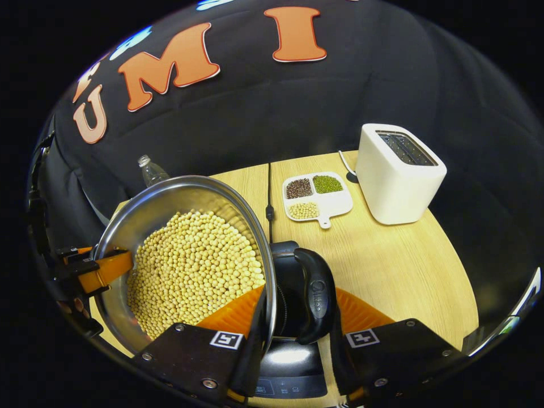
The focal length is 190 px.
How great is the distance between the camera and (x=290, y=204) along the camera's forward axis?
0.423 meters

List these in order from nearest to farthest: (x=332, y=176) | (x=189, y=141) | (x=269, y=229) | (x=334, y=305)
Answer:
1. (x=334, y=305)
2. (x=269, y=229)
3. (x=332, y=176)
4. (x=189, y=141)

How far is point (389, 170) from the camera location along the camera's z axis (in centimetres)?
25.4

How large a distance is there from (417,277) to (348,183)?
0.320 meters

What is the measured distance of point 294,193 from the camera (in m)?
0.450

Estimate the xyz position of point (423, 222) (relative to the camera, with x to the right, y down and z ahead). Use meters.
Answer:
(0.346, 0.048, 0.307)

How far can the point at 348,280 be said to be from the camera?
0.271 m

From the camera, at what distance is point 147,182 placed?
38.8cm

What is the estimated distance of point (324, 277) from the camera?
113 millimetres

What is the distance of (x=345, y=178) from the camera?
47.3cm

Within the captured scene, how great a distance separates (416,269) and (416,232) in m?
0.099

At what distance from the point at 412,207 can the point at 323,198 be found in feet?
0.679

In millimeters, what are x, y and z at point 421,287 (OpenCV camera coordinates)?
(269, 175, 210)

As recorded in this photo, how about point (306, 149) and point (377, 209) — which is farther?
point (306, 149)

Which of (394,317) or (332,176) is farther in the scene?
(332,176)

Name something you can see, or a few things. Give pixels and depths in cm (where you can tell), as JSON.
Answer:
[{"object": "wooden table", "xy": [403, 266], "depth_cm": 25.5}, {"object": "white toaster", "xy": [398, 173], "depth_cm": 23.4}, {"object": "black induction cooktop", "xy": [291, 374]}, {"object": "cable", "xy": [269, 192]}]

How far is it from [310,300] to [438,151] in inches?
30.37

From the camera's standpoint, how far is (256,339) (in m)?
0.069
